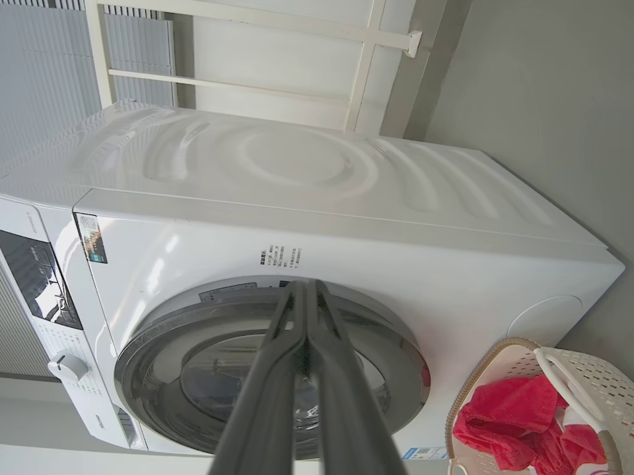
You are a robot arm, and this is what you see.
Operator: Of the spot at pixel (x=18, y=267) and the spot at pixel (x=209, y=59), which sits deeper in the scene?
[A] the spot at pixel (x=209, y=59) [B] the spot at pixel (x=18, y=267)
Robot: [A] the spot at pixel (x=209, y=59)
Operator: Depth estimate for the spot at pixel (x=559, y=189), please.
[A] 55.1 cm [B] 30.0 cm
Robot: [A] 55.1 cm
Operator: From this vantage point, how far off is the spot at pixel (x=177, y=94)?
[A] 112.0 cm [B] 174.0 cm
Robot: [A] 112.0 cm
